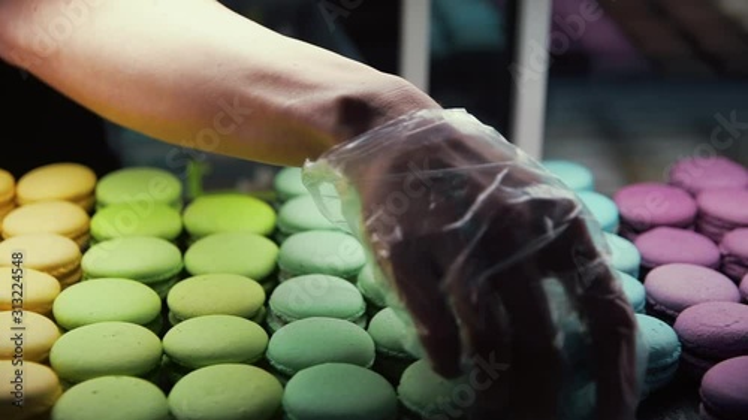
Input: What's the additional depth of point (650, 217) compared with the green macaron at (338, 393)?
Output: 17 cm.
Input: Quick one: the yellow macaron at (59, 184) or point (519, 329), which is farther out from the camera?
Output: The yellow macaron at (59, 184).
Input: How far back from the lens is point (344, 354)?
Output: 68 cm.
Input: How far is the macaron at (106, 351) from me, looking through this camera?
Output: 68 cm.
Input: Work out how far the purple macaron at (685, 289) is from the camera's viewpoint.
Output: 74 cm.
Input: Kindly provide the distance between point (344, 354) and the purple macaron at (685, 289).
Output: 17 cm.
